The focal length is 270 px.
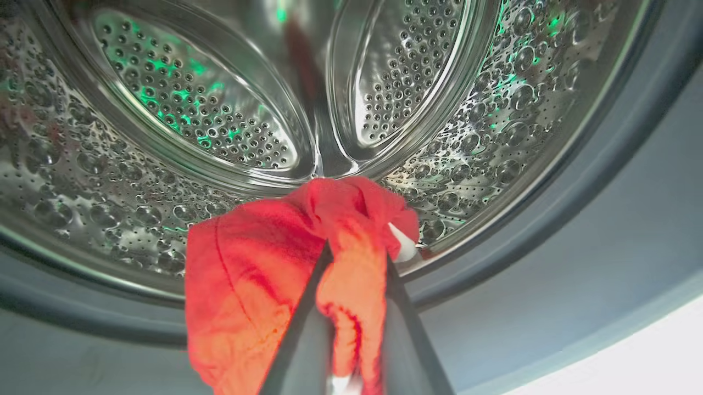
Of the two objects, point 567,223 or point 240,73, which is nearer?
point 567,223

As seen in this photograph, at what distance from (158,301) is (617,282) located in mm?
226

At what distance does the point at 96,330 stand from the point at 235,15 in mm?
300

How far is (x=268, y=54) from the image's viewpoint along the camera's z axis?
0.312 metres

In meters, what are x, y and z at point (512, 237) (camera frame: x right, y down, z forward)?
(0.081, 0.022, 0.134)

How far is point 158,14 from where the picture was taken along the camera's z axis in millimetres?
271

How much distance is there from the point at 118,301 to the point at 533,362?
0.208 m

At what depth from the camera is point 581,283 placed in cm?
10.5

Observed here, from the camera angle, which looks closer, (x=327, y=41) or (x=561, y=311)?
(x=561, y=311)

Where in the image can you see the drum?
[191,109]

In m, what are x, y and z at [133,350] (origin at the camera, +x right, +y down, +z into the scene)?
(-0.109, 0.079, 0.130)

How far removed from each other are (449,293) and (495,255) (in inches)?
1.25

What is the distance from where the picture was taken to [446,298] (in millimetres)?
145

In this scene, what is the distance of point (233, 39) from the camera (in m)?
0.298

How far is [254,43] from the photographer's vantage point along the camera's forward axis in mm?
303

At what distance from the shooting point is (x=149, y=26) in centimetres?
27.7

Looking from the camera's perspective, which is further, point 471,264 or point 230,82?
point 230,82

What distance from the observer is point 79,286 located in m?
0.135
